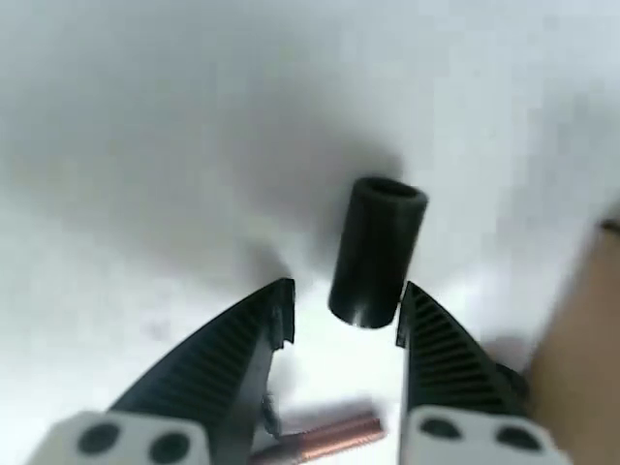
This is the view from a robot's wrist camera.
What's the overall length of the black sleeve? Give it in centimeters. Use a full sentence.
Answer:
Tip to tip, the black sleeve measures about 3.8 cm.
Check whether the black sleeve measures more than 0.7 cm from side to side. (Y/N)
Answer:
Y.
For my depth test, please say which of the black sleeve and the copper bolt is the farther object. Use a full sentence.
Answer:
Out of the black sleeve and the copper bolt, the one further from the camera is the copper bolt.
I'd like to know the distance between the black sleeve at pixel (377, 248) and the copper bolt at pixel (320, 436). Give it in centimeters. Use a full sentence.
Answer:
The copper bolt lies at a distance from the black sleeve of about 6.8 cm.
